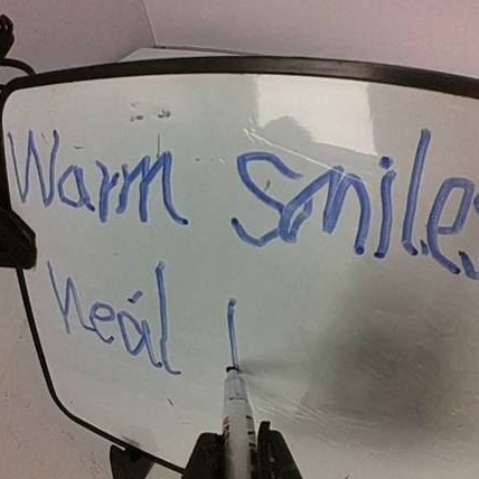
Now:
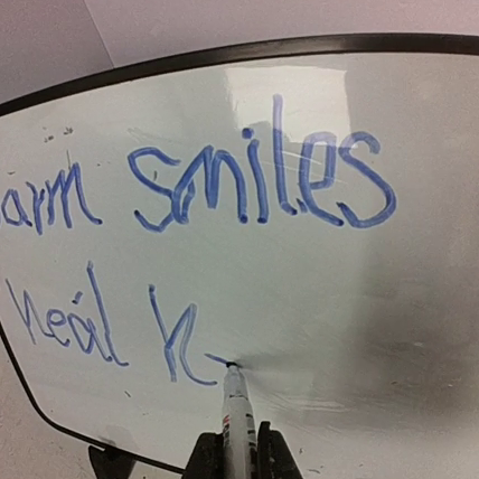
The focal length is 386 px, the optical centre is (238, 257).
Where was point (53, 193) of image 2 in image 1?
[130, 179]
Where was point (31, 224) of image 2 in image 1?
[94, 208]
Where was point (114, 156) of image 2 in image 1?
[220, 153]
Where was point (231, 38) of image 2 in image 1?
[284, 33]
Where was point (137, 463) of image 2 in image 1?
[154, 465]
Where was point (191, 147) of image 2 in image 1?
[319, 163]
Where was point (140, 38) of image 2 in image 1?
[189, 18]
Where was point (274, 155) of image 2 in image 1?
[409, 191]
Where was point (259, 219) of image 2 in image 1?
[376, 253]
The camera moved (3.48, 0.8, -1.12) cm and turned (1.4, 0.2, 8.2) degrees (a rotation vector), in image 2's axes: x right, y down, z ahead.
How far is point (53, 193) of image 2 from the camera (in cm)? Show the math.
Match in image 1: (130, 179)
Lens distortion: too large to triangulate
Depth ~ 15.2 cm
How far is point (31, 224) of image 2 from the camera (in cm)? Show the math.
Match in image 1: (94, 208)
Lens distortion: too large to triangulate
Depth ~ 16.4 cm
